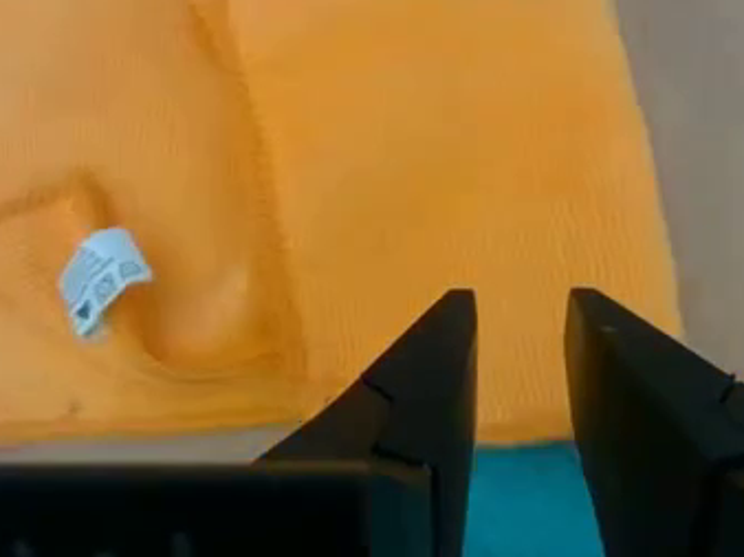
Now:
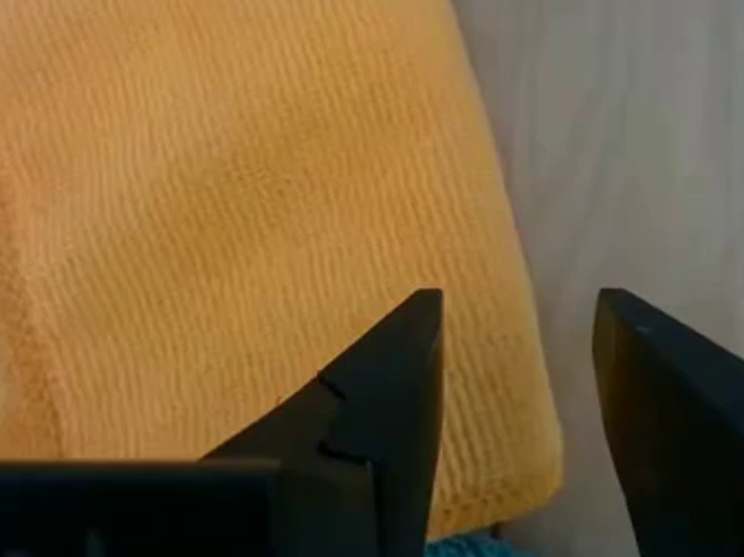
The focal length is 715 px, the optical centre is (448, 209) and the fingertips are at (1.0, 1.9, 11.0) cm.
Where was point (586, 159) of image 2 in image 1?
[690, 171]
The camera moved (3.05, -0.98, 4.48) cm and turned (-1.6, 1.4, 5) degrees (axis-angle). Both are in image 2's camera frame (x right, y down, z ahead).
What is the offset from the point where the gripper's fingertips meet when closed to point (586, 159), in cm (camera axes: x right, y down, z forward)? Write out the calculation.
Match in image 1: (690, 171)
Lens distortion: small
Without the rotation = (690, 171) rotated by (1.6, -1.4, -5) degrees = (666, 131)
Disparity in x = 666 - 586 = 80 px
Pixels from centre = 666 - 448 = 218 px
Depth = (focal length × move right - pixels from centre × move ahead) / disparity = (715 × 3.05 - 218 × 4.48) / 80 = (2180.75 - 976.64) / 80 = 1204.11 / 80 = 15.1 cm
Right of the camera = (x - centre x) × depth / focal length = (586 - 448) × 15.1 / 715 = 2.9 cm
Down from the camera = (y - centre y) × depth / focal length = (159 - 209) × 15.1 / 715 = -1.1 cm
Offset = (right, down, depth) - fingertips = (2.9, -1.1, 15.1) - (1.0, 1.9, 11.0) = (1.9, -3.0, 4.1) cm
Would the fingertips close on that exact spot? no
